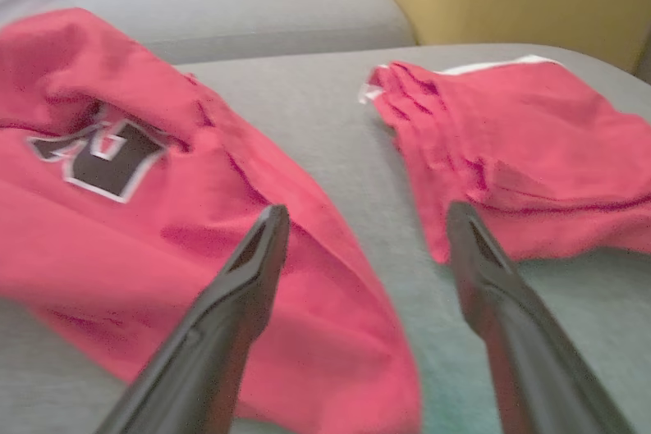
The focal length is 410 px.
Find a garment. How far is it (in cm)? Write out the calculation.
Position in the image: (78, 190)
Endpoints: (101, 365), (223, 102)
Apparent size = √((223 - 101)² + (365 - 102)²) = 290 px
Real size ≈ 12.3 cm
Depth = focal length × real size / apparent size = 410 × 12.3 / 290 = 17.4 cm
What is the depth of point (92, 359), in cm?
14.3
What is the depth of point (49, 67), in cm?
22.4
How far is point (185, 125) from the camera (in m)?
0.192
